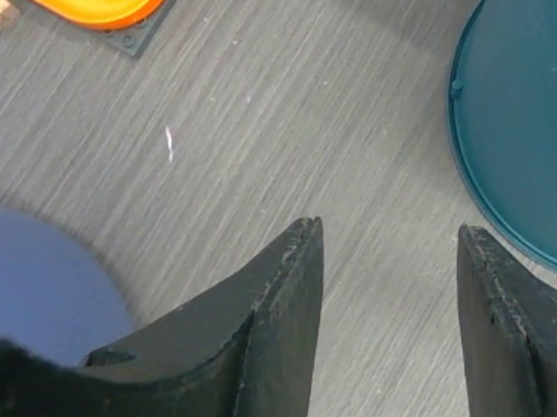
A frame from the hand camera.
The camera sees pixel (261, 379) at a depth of 8.9cm.
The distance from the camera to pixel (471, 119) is 37.6cm.
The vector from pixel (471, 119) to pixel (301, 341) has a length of 28.8cm.
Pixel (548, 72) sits 22.3cm from the camera.
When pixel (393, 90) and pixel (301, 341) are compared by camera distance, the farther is pixel (393, 90).
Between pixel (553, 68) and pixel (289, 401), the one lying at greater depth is pixel (553, 68).
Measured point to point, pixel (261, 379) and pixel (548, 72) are 18.1cm apart.
